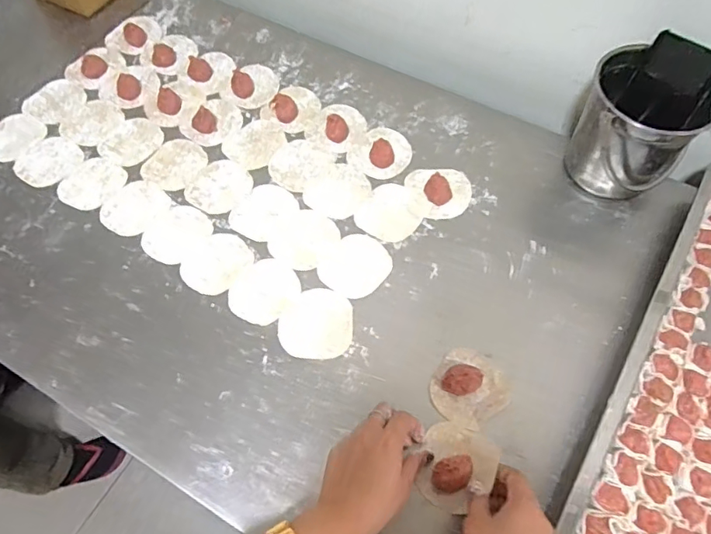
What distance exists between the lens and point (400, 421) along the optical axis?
465 millimetres

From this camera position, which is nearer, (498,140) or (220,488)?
(220,488)

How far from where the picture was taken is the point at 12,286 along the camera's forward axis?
1.925ft

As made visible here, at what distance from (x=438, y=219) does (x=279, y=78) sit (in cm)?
32.1

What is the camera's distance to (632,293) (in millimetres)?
592

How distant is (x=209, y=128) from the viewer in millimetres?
692

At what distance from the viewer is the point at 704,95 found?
56.4 cm

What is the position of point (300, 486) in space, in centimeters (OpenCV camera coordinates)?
(-5.2, 21.0, 49.0)

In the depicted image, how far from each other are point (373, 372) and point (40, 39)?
2.337ft

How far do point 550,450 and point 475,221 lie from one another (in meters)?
0.270

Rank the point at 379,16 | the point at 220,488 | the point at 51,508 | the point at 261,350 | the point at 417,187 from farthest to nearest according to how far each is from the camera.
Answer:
the point at 51,508 → the point at 379,16 → the point at 417,187 → the point at 261,350 → the point at 220,488

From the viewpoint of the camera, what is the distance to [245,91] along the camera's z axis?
71.9 centimetres

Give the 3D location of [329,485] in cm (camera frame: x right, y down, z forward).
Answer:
(-2.2, 18.5, 43.2)

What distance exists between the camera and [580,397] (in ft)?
1.751

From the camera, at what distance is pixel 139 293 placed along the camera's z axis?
58.4 cm

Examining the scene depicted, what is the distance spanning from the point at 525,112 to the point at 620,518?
0.524m

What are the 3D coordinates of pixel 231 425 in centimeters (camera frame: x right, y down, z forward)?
(-12.5, 16.0, 51.6)

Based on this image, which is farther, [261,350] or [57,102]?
[57,102]

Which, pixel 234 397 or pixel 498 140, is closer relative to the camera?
pixel 234 397

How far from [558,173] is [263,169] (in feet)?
1.261

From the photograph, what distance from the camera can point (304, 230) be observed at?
623 millimetres

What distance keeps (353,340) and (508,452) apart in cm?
19.1

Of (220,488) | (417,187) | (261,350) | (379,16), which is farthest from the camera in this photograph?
(379,16)
